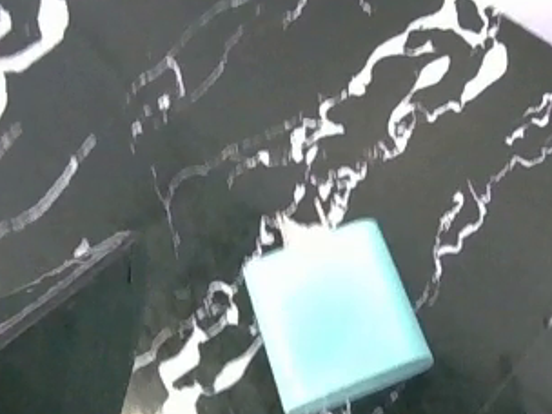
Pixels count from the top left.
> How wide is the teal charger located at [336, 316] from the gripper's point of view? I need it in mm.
about 41 mm
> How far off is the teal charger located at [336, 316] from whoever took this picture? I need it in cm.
about 19.3 cm
